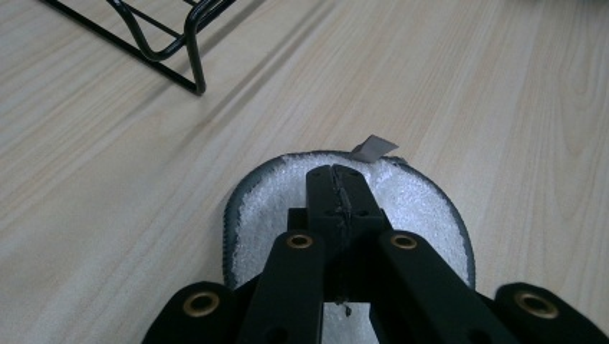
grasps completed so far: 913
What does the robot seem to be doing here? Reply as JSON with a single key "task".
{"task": "reaching for or holding a fuzzy white pad with a dark edge"}
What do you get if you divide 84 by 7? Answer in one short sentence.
Dividing 84 by 7 gives 12.
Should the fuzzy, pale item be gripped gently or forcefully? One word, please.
Gently
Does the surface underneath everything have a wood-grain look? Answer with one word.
Yes
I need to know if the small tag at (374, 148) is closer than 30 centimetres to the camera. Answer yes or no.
Yes.
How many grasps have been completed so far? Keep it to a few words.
913 grasps
